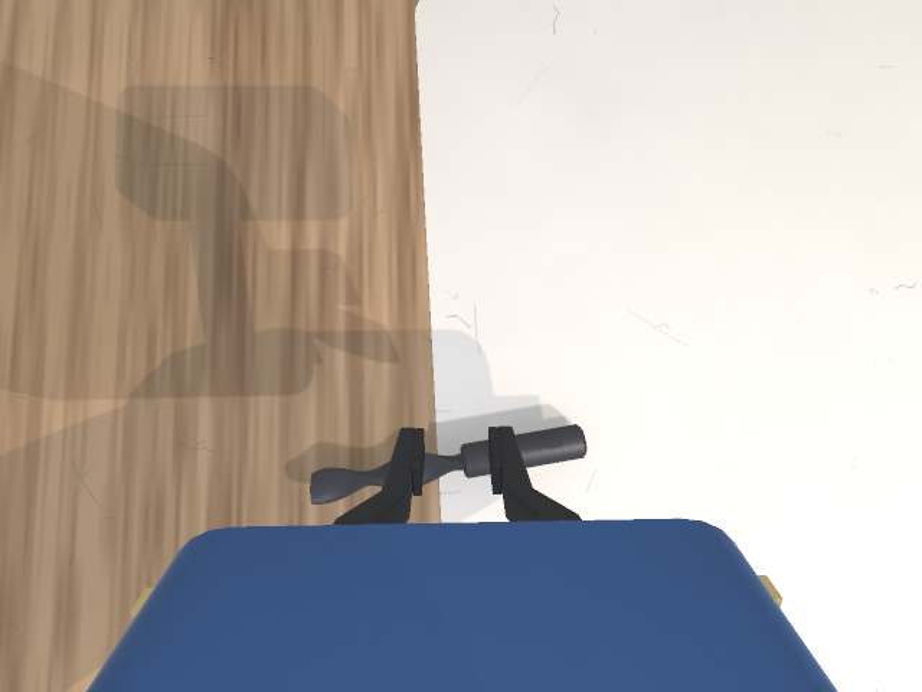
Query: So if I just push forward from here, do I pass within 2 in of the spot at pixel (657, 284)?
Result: no
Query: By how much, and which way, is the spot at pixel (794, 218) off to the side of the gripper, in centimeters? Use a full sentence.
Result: The TCP must translate sideways to align with the spot at pixel (794, 218), by 12.5 cm to the right.
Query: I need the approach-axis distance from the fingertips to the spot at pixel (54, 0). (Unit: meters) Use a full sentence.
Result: Counting only the direction the gripper points, the spot at pixel (54, 0) is ahead of the jaw tips by 0.108 m.
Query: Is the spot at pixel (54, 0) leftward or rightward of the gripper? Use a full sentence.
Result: In this image, the spot at pixel (54, 0) sits on the gripper's left.
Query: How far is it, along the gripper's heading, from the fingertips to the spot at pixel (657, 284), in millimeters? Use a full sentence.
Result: Only counting the approach direction, the spot at pixel (657, 284) is forward of the fingertip plane by 55 mm.
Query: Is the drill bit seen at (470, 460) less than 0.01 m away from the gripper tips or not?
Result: no
